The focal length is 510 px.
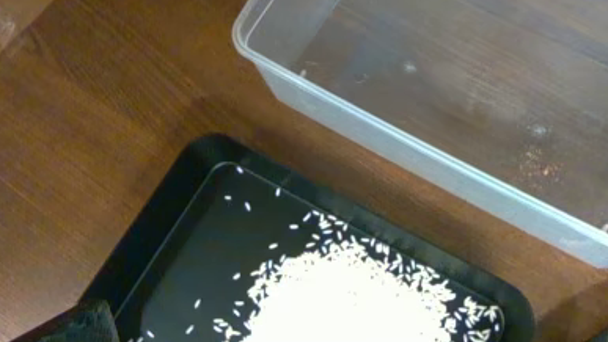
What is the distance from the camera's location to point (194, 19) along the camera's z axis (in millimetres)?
469

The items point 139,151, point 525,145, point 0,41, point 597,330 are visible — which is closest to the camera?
point 597,330

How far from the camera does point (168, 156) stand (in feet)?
1.412

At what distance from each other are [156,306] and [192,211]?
0.074 m

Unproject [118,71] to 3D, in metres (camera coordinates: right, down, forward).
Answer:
(-0.160, -0.088, 0.462)

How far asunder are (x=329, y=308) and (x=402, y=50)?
221mm

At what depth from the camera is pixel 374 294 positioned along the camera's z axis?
37.1cm

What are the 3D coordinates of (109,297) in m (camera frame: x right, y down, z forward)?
(-0.135, 0.088, 0.382)

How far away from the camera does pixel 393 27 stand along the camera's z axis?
439 mm

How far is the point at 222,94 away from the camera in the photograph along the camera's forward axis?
44.2cm

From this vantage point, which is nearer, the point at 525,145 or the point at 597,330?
the point at 597,330

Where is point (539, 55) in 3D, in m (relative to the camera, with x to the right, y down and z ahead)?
(0.201, -0.099, 0.411)

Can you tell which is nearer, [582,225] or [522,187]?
[582,225]

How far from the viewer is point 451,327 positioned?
0.357m

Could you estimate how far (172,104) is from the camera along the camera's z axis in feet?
1.461

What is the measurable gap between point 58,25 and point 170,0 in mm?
103

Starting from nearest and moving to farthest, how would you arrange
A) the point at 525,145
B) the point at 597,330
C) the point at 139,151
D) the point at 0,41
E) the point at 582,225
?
the point at 582,225 < the point at 597,330 < the point at 525,145 < the point at 139,151 < the point at 0,41

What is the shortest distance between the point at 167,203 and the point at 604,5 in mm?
359

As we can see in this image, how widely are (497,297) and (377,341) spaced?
90 millimetres

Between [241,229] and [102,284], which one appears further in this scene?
[241,229]

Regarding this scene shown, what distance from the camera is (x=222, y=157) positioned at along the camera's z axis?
1.357ft

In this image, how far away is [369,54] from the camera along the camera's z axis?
0.434 metres
